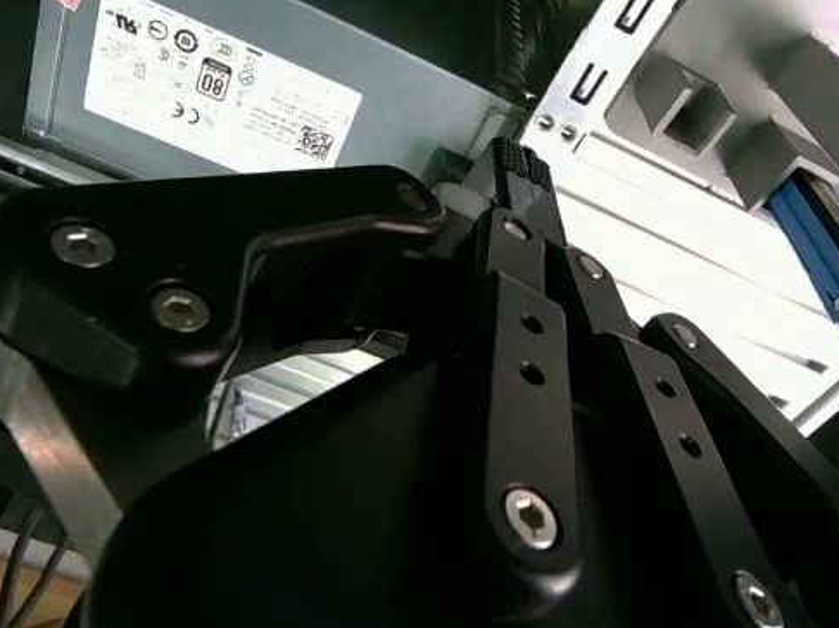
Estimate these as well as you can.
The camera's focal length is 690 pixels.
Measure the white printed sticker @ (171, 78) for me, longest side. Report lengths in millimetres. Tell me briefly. The span of the white printed sticker @ (171, 78) along its longest direction is 77mm.
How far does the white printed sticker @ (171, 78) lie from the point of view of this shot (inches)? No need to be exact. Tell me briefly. The distance between the lens and the white printed sticker @ (171, 78) is 8in.
